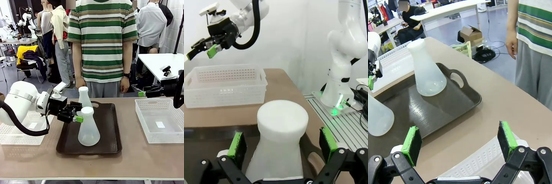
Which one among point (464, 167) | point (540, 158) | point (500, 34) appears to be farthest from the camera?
point (500, 34)

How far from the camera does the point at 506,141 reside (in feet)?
0.351

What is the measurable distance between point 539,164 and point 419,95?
0.430m

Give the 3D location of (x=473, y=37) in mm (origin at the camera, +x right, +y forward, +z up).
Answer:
(214, 2104, 880)

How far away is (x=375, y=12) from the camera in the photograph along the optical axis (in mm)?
2781

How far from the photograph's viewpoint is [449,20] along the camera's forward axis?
4.231 metres

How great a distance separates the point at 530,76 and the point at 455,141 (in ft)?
1.735

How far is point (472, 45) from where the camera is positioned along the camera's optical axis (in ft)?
7.140

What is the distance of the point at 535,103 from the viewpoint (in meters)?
0.348

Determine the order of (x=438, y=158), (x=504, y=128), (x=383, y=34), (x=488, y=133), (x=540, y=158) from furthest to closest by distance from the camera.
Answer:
(x=383, y=34) → (x=488, y=133) → (x=438, y=158) → (x=504, y=128) → (x=540, y=158)

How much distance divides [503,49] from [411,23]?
1668mm

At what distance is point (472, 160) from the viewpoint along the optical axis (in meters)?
0.218

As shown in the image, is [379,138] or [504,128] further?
[379,138]

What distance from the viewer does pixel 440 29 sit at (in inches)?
146.12

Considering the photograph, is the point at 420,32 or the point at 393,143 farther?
the point at 420,32

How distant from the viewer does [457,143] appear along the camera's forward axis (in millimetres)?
315

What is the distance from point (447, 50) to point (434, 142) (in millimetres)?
477

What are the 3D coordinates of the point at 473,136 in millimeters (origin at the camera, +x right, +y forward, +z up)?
(32, 321, -106)

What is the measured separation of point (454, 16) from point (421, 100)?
4.517m

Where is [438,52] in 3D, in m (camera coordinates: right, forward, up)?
(-0.107, 0.680, 0.201)

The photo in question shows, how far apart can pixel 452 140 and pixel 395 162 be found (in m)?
0.250

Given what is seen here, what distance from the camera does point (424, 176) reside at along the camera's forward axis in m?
0.265

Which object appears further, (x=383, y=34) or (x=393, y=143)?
(x=383, y=34)
